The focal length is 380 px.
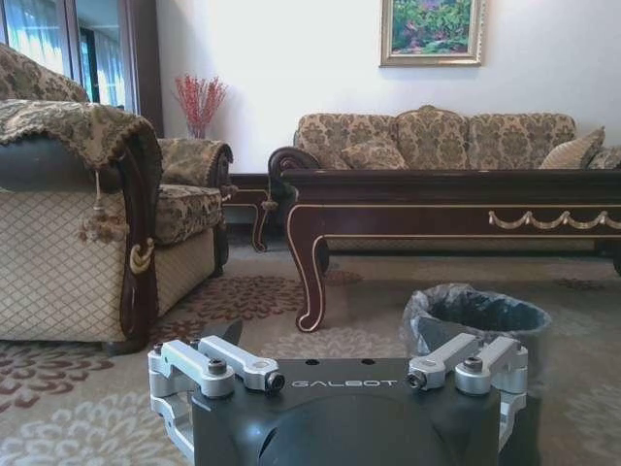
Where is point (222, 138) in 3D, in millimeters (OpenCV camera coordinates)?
(-746, -839, 3199)

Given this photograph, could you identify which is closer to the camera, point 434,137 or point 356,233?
point 356,233

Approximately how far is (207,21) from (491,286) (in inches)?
115.64

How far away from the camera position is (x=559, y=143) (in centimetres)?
280.1

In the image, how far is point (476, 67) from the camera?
3.07 m

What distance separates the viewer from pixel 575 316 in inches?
54.02

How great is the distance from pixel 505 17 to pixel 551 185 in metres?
2.57

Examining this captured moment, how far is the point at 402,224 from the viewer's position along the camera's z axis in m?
1.19

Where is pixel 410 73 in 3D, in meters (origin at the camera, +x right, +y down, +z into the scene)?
(0.805, -1.348, 3.106)

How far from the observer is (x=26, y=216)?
100.8 cm

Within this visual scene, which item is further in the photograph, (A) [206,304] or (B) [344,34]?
(B) [344,34]

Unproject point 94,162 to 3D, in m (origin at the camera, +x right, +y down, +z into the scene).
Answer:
(-0.488, -0.171, 0.855)

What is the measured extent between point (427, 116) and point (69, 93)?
7.677 feet

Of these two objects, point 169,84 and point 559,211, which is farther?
point 169,84

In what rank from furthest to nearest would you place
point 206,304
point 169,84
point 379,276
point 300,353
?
point 169,84 → point 379,276 → point 206,304 → point 300,353

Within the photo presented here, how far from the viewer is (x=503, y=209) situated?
1.17m

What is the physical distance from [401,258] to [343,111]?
4.824 feet

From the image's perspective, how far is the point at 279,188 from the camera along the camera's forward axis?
2447mm

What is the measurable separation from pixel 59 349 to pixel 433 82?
3.09 meters

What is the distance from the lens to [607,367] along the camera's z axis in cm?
100.9

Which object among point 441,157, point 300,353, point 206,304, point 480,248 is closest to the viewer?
point 300,353

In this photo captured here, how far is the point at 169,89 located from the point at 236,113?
0.60 m

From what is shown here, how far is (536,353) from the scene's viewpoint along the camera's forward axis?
59.2 cm
